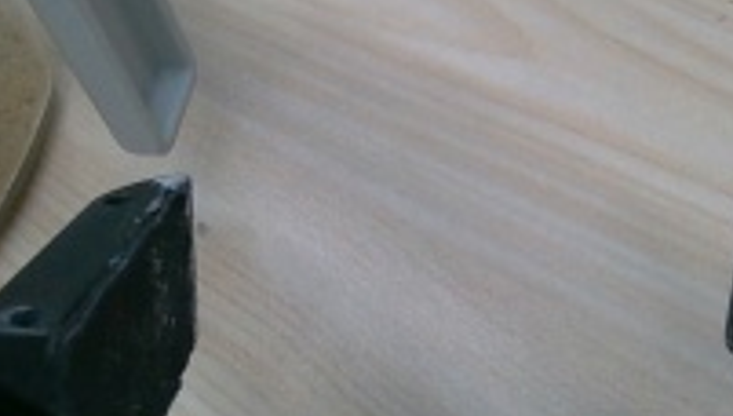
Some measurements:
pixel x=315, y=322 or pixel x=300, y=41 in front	pixel x=315, y=322
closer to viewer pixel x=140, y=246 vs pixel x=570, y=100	pixel x=140, y=246
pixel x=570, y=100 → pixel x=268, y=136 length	6.2 cm
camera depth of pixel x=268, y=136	16.0 cm
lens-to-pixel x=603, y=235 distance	14.0 cm
